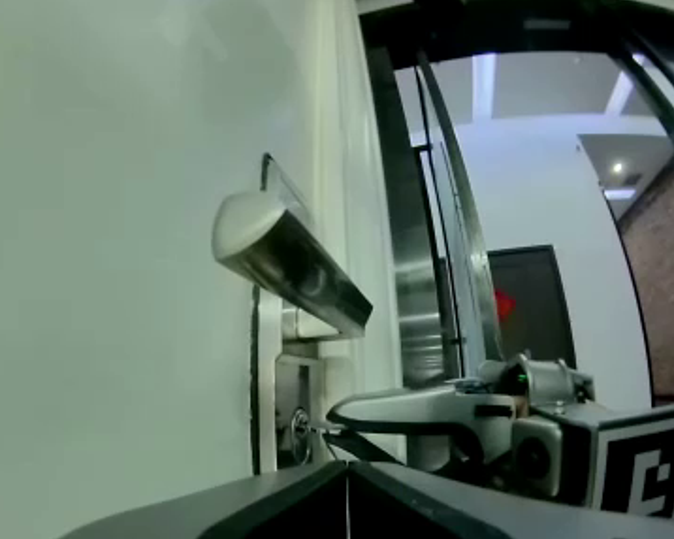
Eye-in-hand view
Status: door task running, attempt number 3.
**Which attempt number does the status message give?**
Attempt 3.

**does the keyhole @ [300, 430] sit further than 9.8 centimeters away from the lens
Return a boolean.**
true

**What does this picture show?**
A gripper is close to a pale door with a silver handle and a lock below it, while another gripper reaches toward the lock from the right and a room with white walls is visible behind.

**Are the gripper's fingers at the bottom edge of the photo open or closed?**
The gripper looks closed, with its fingers meeting in the middle.

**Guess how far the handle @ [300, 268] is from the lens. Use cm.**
~9.0 centimeters

